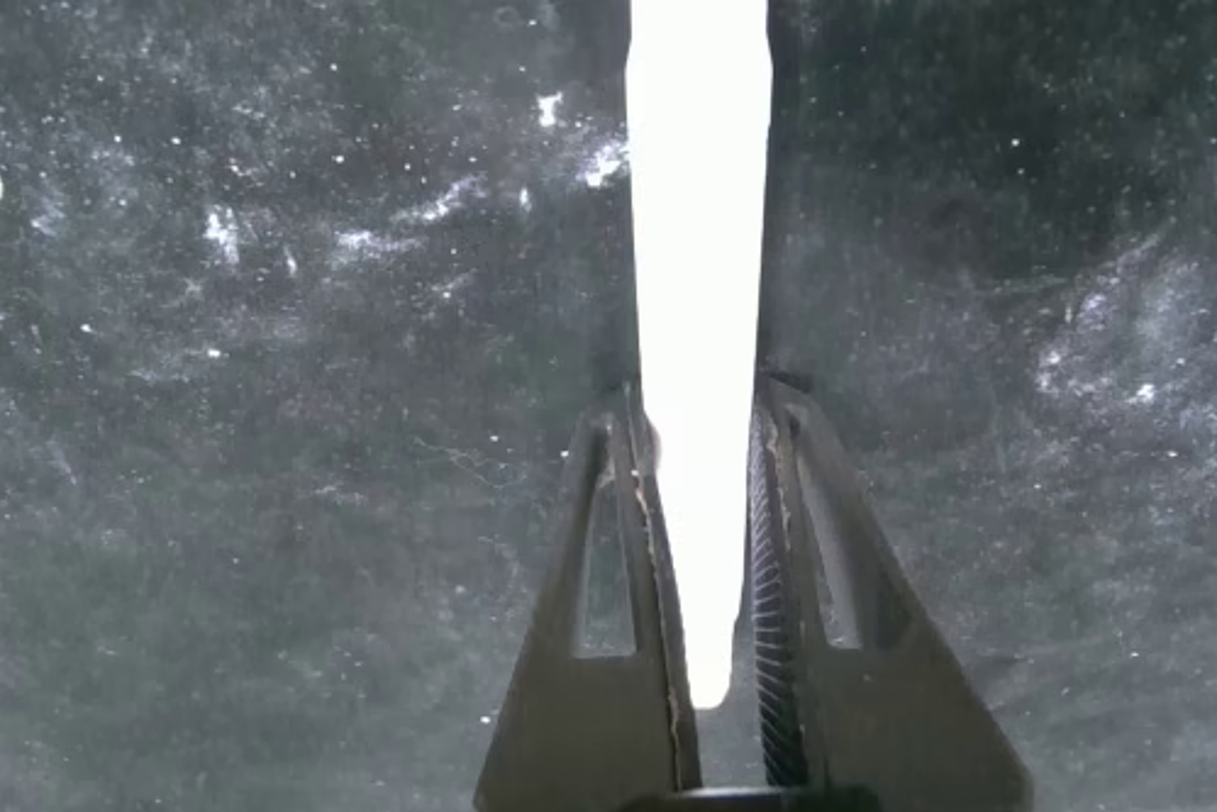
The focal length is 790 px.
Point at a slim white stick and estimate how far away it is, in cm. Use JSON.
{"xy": [696, 269], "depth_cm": 10.6}
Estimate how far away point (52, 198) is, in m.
0.10
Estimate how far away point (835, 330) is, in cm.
11.6
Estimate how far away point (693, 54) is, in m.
0.09
